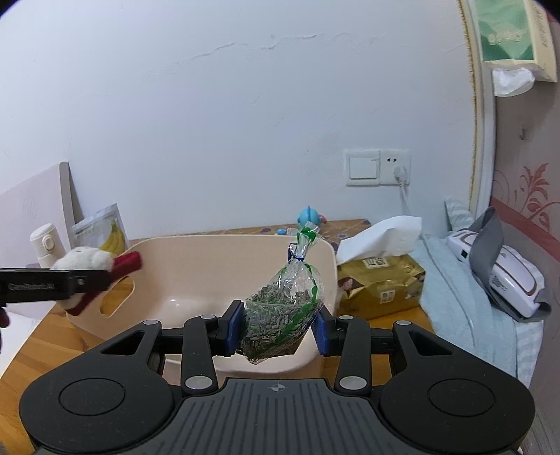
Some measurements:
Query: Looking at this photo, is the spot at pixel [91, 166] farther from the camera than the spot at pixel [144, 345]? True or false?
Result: True.
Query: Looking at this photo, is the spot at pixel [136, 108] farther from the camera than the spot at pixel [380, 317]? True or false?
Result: True.
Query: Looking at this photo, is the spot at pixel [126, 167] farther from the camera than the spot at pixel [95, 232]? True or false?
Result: True.
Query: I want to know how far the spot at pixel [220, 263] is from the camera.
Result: 0.372 m.
